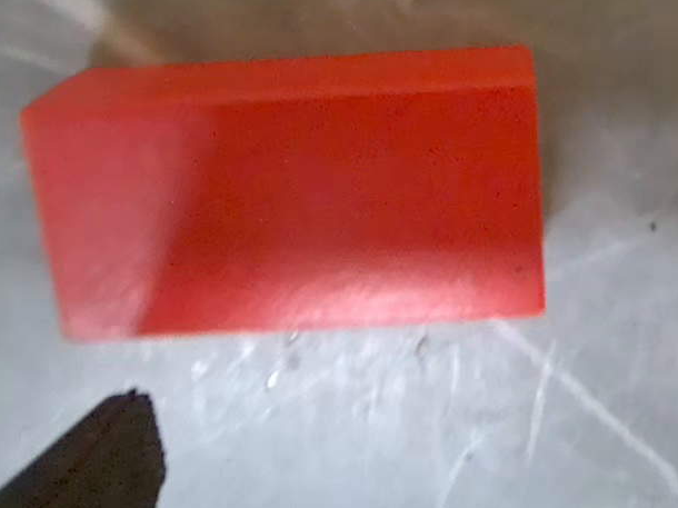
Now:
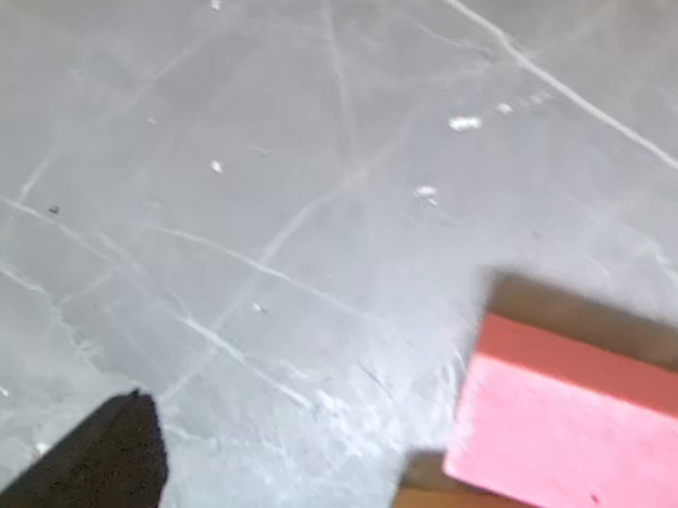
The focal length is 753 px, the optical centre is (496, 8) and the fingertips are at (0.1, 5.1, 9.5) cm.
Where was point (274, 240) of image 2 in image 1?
out of view
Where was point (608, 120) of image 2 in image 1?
out of view
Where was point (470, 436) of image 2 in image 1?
out of view
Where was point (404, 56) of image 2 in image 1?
[533, 478]
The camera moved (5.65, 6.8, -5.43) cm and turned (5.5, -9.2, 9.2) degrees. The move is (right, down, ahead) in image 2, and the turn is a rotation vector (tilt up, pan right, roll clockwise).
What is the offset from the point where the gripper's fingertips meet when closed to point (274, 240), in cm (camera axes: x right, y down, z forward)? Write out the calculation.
In image 1: out of view, so can't triangulate
Estimated depth ≈ 17.3 cm
Right of the camera ≈ -5.1 cm
Down from the camera ≈ 5.0 cm
Offset = (right, down, depth) - fingertips = (-5.1, 5.0, 17.3) - (0.1, 5.1, 9.5) = (-5.2, -0.1, 7.8) cm
Would closing now pinch that exact spot? no
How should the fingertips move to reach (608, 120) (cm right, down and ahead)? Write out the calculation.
In image 1: out of view, so can't triangulate
Estimated depth ≈ 16.0 cm
Right of the camera ≈ 2.4 cm
Down from the camera ≈ 2.2 cm
Offset = (right, down, depth) - fingertips = (2.4, 2.2, 16.0) - (0.1, 5.1, 9.5) = (2.3, -2.9, 6.5) cm
Would closing now pinch that exact spot? no
